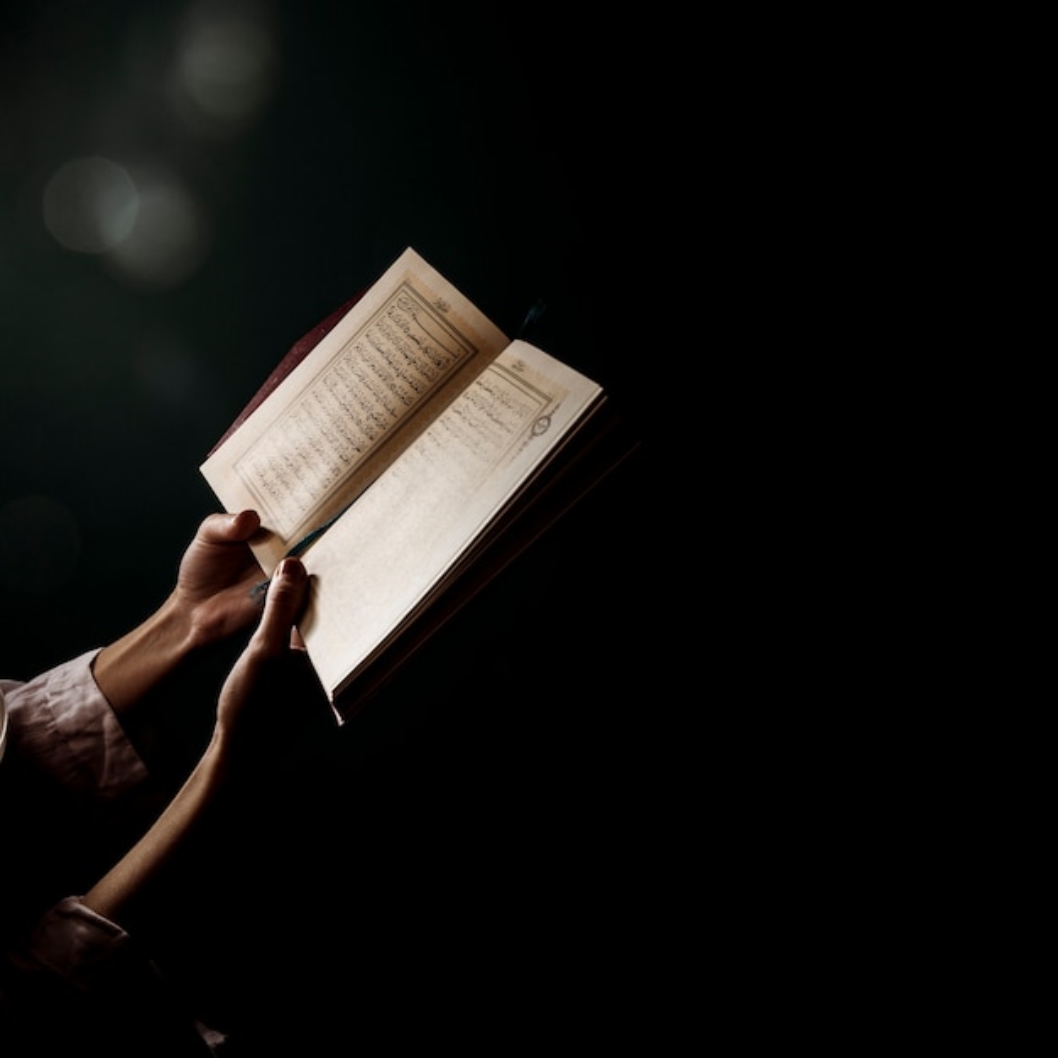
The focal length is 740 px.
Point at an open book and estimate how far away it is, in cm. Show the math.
Pixel: (408, 465)
Edges: (299, 631), (509, 340)
Apparent size = sqrt((509 - 299)^2 + (631 - 340)^2) = 359 px
Actual size ≈ 17.0 cm
Depth = focal length * actual size / apparent size = 740 * 17.0 / 359 = 35.0 cm
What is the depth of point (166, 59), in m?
0.506
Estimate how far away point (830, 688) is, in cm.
48.6
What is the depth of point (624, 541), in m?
0.525
